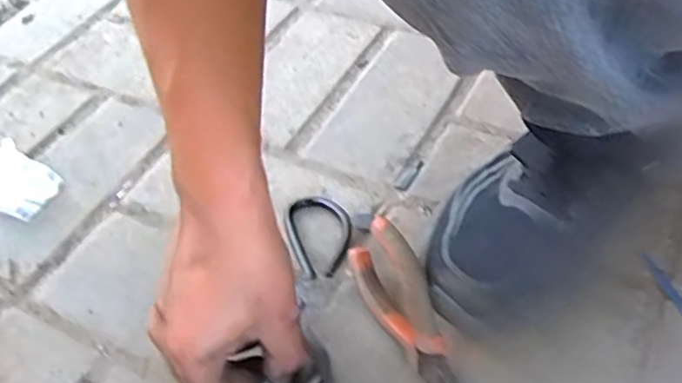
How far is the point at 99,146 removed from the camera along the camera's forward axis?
0.563 m

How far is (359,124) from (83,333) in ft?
0.882

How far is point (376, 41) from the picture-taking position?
0.619 metres

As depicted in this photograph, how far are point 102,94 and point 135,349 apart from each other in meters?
0.284

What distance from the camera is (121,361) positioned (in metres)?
0.419

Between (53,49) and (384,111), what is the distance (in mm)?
362

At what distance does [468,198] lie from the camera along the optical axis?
0.421 metres

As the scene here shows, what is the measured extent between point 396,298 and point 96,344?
20.5cm

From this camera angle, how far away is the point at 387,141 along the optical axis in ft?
1.729

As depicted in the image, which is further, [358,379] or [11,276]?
[11,276]

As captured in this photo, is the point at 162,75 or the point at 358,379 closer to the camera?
the point at 162,75

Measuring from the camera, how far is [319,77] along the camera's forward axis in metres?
0.590

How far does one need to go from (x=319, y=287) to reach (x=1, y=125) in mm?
359

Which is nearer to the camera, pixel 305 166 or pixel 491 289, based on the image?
pixel 491 289

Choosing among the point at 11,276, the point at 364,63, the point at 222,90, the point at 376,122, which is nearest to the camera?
the point at 222,90

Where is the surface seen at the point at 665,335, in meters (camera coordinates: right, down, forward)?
(0.208, 0.093, 0.387)

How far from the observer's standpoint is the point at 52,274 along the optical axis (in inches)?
18.58

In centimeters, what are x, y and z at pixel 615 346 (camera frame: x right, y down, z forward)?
(17.6, 9.9, 38.8)

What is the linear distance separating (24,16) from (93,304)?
1.382 ft

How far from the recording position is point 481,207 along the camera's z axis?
0.410 meters

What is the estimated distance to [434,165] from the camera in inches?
19.87

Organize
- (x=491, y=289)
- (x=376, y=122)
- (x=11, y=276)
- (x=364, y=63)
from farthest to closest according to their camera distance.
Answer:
1. (x=364, y=63)
2. (x=376, y=122)
3. (x=11, y=276)
4. (x=491, y=289)

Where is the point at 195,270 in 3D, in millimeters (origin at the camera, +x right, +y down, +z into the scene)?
(-74, 41, 323)
